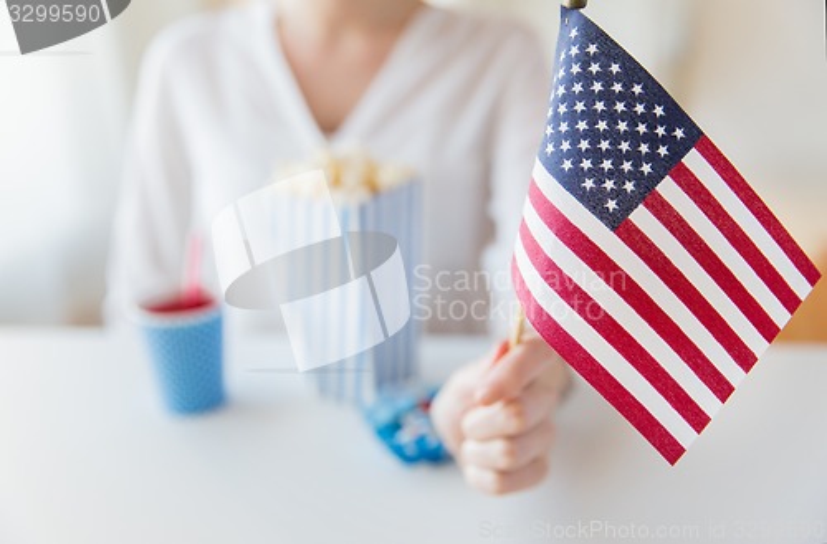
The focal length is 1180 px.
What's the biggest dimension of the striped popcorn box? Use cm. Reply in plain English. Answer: Tip to tip, the striped popcorn box measures about 18 cm.
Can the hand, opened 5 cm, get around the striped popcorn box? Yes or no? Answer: no
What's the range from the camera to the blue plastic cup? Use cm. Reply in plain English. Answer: The distance from the camera to the blue plastic cup comes out to 92 cm.
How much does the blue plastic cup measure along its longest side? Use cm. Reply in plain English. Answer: At full length, the blue plastic cup measures close to 9 cm.
